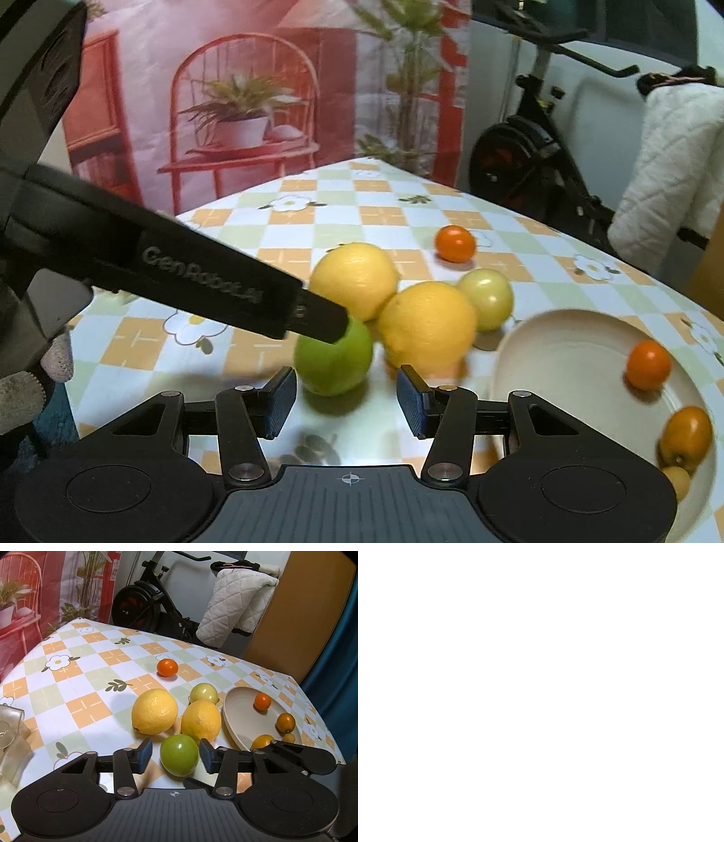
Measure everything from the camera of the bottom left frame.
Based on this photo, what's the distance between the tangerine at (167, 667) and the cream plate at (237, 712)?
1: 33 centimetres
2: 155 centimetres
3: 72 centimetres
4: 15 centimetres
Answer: 4
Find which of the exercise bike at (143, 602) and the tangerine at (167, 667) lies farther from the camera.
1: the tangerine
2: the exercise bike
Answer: 2
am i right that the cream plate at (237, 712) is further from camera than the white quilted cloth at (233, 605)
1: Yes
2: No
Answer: 2
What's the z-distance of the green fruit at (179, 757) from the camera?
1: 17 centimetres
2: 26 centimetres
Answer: 1
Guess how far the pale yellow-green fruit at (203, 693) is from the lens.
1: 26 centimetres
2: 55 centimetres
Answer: 1
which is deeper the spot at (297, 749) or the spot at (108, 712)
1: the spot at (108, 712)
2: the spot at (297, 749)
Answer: 1
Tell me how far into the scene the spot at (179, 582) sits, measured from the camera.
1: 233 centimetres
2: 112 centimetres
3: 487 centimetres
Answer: 2
